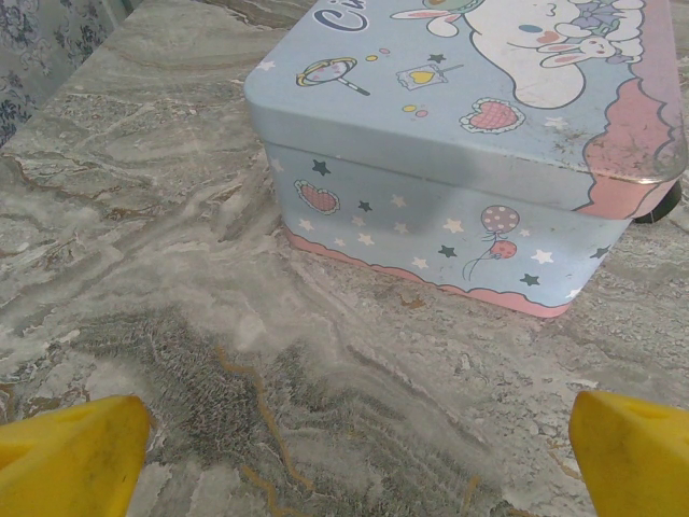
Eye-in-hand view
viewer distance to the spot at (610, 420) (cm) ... 7.9
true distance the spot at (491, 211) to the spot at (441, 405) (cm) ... 6.8
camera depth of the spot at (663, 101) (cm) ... 12.1
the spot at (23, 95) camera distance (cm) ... 31.6
